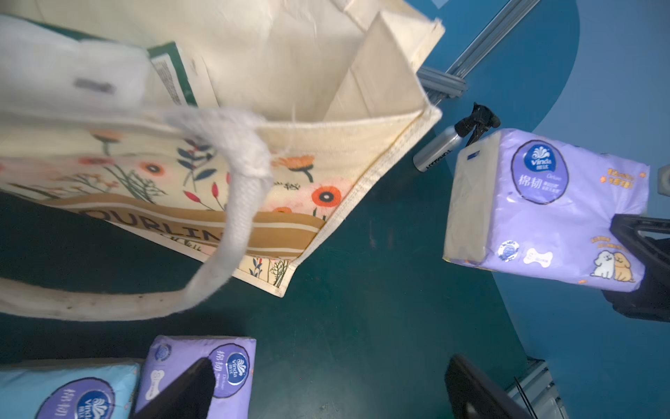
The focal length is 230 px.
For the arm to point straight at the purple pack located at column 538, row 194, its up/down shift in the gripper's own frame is 2.3 cm up.
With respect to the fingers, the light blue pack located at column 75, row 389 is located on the left.
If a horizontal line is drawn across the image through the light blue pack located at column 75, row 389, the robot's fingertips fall above it.
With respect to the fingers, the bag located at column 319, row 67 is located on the left.
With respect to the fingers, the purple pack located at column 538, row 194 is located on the right.
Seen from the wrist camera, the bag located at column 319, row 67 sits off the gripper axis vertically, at 10.7 cm up.
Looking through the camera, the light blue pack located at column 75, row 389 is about 18.3 cm away.
